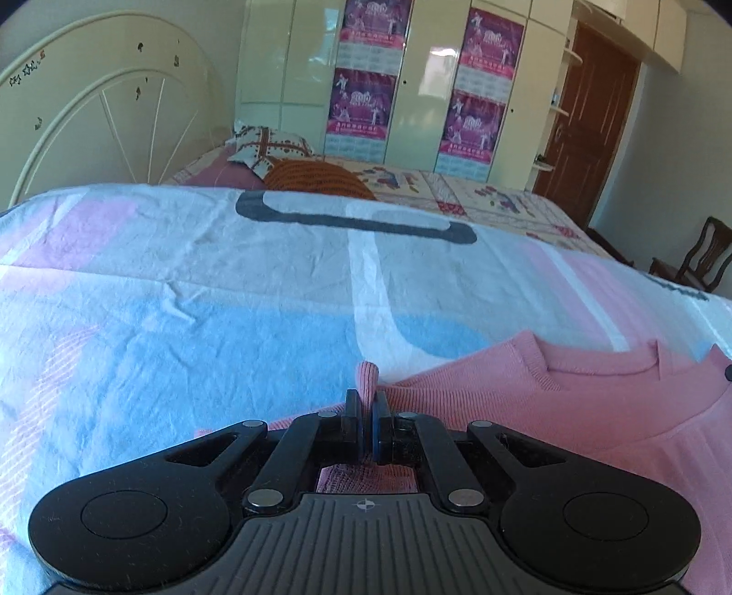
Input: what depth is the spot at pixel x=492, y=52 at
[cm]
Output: It's roughly 163.6 cm from the lens.
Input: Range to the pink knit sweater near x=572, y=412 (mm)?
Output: 179 mm or so.
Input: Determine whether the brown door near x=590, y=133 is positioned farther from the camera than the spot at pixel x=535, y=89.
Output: Yep
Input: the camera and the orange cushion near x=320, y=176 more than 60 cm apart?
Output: Yep
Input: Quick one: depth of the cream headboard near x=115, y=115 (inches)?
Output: 25.5 in.
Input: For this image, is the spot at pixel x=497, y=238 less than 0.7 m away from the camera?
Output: Yep
